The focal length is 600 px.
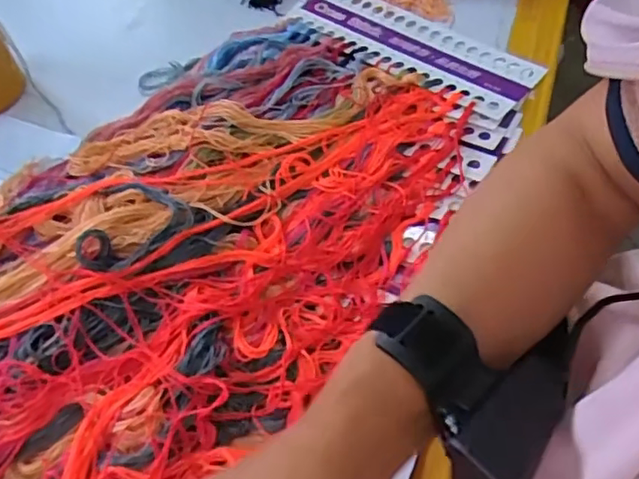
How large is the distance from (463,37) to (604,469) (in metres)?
0.41

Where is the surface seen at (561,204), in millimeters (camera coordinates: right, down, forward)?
(122, -18, 298)

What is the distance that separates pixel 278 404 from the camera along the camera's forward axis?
0.36 meters

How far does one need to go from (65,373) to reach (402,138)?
0.28 metres

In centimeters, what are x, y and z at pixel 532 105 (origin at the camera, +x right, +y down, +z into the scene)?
(17.7, -11.1, 48.7)

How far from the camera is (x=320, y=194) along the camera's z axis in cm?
44.2

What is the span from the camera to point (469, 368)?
0.906 ft

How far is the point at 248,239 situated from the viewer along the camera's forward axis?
42.0cm

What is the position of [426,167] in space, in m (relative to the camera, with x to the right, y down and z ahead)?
(0.082, -0.055, 0.450)

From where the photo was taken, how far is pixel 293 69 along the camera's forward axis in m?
0.51

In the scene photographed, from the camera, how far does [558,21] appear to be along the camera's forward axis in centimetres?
53.0

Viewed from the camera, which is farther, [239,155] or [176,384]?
[239,155]

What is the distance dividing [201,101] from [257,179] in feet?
0.38

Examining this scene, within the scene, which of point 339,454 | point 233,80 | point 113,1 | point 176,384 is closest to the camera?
point 339,454

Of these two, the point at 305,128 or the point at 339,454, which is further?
the point at 305,128

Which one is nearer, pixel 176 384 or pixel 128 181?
pixel 176 384

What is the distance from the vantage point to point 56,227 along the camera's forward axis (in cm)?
43.6

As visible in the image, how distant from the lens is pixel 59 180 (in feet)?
1.54

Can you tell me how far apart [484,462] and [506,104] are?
31.5 centimetres

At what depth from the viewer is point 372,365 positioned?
0.27 meters

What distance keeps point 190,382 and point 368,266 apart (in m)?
0.14

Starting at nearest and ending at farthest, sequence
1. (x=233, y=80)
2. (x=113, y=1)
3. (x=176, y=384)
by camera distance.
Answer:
(x=176, y=384) → (x=233, y=80) → (x=113, y=1)

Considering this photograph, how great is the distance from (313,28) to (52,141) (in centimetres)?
26.0
